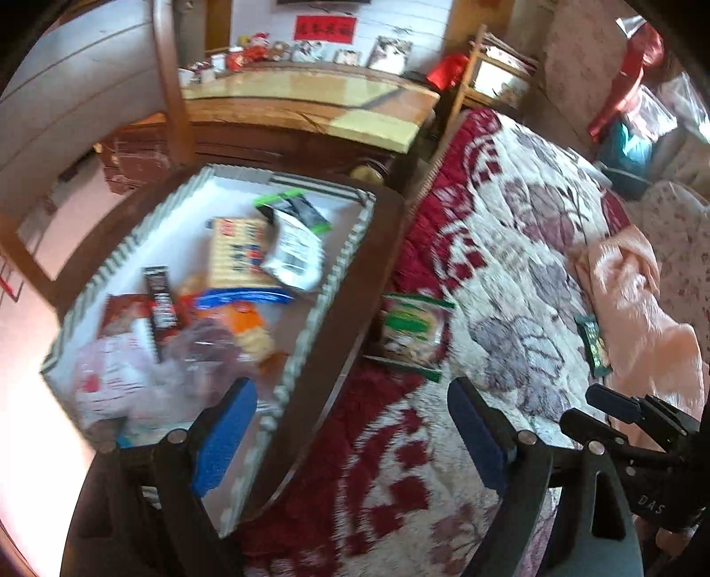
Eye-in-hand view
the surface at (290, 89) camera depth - 0.627 meters
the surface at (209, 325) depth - 0.156 meters
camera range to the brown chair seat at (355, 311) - 0.238 meters
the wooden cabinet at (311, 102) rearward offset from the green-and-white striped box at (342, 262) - 0.323 meters
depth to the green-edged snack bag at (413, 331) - 0.215 meters
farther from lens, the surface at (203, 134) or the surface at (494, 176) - the surface at (203, 134)
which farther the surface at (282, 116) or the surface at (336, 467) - the surface at (282, 116)
